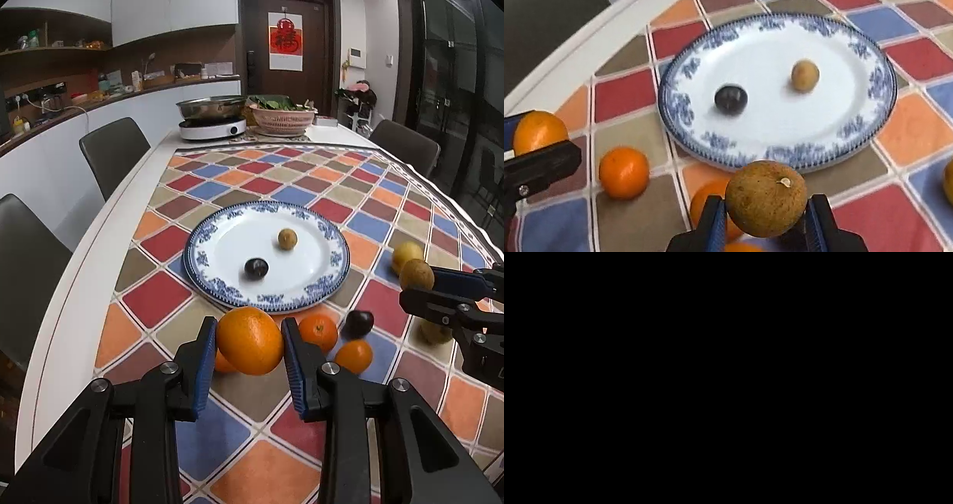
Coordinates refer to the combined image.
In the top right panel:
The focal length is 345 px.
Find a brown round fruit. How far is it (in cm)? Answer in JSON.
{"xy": [766, 200], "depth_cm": 10.6}
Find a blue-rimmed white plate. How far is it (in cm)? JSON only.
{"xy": [850, 140], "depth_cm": 25.3}
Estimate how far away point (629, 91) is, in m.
0.34
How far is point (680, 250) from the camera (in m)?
0.09
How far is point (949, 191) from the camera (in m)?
0.20
